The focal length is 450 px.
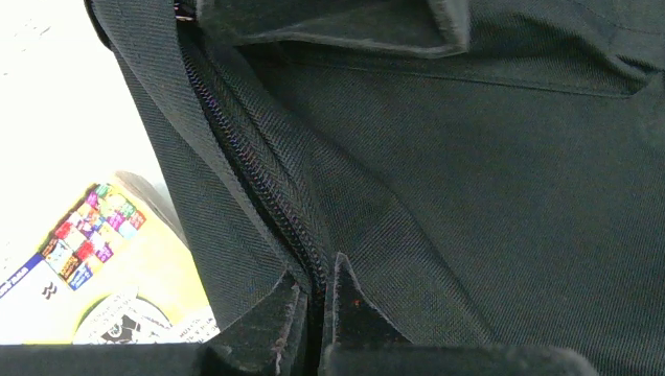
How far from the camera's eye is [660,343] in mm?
208

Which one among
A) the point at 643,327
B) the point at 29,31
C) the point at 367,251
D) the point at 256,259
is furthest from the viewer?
the point at 29,31

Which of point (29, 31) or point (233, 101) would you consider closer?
point (233, 101)

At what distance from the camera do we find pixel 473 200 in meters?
0.225

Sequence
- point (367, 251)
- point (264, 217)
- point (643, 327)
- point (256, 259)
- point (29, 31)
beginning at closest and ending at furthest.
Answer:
point (264, 217) → point (256, 259) → point (367, 251) → point (643, 327) → point (29, 31)

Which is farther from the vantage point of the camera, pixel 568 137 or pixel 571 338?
pixel 568 137

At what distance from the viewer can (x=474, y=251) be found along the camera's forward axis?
0.715 ft

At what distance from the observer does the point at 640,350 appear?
8.17 inches

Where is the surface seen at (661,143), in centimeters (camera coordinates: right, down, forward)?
(17.7, -2.4, 23.7)

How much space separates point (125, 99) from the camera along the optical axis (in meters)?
0.264

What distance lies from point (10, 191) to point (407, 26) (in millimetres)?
246

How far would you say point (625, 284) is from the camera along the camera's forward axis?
219 mm

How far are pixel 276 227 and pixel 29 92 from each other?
21.7 centimetres

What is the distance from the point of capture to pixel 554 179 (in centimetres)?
23.0

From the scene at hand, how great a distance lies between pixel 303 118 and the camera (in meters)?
0.215

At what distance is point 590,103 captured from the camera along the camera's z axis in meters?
0.238

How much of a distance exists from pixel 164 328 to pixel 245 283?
2.86 inches

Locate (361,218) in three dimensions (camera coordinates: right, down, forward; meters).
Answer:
(0.013, 0.014, 0.196)

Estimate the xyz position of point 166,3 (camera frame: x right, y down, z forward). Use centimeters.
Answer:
(-5.3, -5.9, 14.7)

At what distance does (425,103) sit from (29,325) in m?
0.220

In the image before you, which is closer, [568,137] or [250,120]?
[250,120]

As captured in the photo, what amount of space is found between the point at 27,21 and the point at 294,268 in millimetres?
253

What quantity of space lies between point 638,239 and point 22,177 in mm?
333
